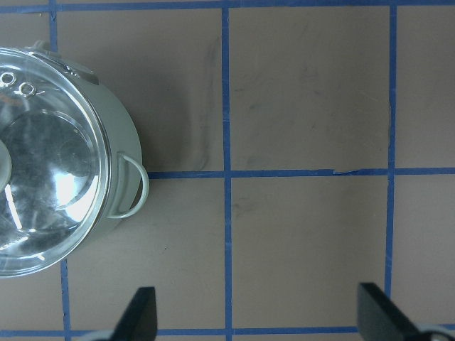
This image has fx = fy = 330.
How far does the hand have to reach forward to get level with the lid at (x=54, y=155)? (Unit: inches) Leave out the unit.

9

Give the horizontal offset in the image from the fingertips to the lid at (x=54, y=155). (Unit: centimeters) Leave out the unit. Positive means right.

-22

